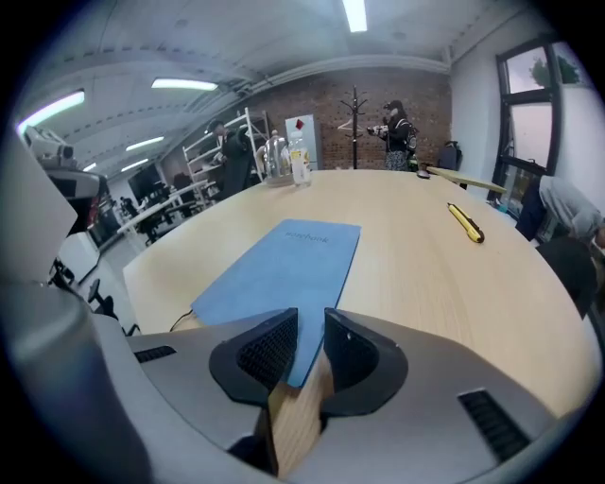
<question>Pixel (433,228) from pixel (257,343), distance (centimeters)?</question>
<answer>29.9 centimeters</answer>
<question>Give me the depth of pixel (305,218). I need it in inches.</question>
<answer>11.4 inches</answer>
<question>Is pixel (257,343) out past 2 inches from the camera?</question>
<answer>yep</answer>
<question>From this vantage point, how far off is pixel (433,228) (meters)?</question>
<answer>0.208 meters</answer>
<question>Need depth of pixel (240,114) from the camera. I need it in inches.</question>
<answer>95.5 inches</answer>
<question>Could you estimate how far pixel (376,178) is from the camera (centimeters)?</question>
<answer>54.5 centimeters</answer>
